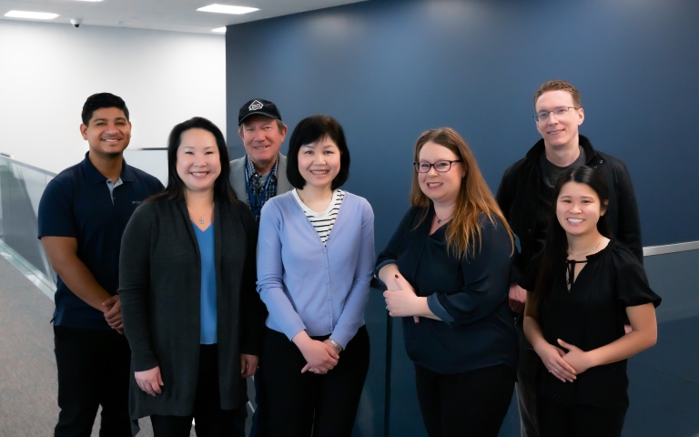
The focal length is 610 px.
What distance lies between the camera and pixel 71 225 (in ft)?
8.19

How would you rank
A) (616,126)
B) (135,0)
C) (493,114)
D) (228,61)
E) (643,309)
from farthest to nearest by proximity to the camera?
(228,61) > (135,0) > (493,114) > (616,126) > (643,309)

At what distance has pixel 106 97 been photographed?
2715mm

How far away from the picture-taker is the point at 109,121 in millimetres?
2652

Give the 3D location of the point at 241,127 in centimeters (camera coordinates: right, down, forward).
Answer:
(-52, -44, 297)

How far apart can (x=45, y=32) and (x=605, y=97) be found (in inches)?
415

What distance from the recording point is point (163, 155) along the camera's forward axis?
33.1 feet

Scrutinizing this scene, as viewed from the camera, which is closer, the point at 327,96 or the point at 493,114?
the point at 493,114

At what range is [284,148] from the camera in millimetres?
10406

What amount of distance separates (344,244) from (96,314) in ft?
3.76

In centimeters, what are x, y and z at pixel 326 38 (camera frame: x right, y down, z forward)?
(-35, -272, 924)

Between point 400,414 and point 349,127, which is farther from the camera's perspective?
point 349,127

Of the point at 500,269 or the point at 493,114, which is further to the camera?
the point at 493,114

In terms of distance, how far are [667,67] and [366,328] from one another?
4.45m

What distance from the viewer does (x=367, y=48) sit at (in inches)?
340

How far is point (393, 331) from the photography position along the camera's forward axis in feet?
8.10

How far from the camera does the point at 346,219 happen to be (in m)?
2.19

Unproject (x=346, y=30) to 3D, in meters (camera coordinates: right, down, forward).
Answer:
(-0.05, -2.74, 8.89)

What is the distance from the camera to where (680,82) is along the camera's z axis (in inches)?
211

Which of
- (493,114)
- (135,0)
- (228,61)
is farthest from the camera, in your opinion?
(228,61)

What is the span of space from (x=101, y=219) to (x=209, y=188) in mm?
611

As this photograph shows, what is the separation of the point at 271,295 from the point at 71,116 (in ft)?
38.4

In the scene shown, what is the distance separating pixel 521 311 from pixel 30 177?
589 centimetres
